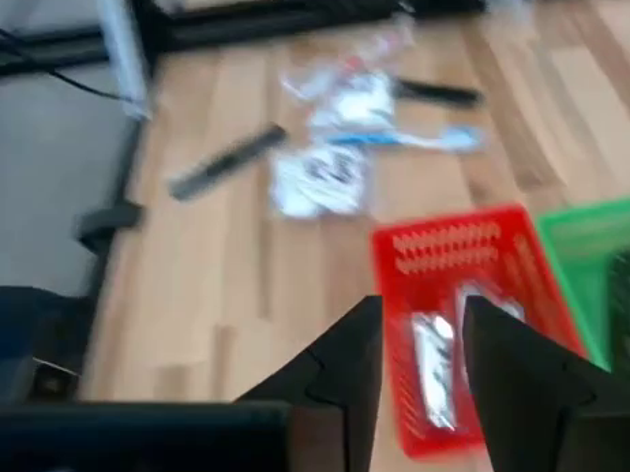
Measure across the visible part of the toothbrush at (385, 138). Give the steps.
Real size ≈ 15.2 cm
Opposite edges: (323, 138), (480, 138)
Apparent size = 480 - 323 = 157 px
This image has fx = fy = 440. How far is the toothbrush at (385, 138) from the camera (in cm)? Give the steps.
Distance = focal length × real size / apparent size = 440 × 15.2 / 157 = 42.6 cm
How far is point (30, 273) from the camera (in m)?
1.385
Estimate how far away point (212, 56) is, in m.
0.542
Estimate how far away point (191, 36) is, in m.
0.543
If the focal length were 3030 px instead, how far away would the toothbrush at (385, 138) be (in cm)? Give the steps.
Distance = focal length × real size / apparent size = 3030 × 15.2 / 157 = 293.4 cm
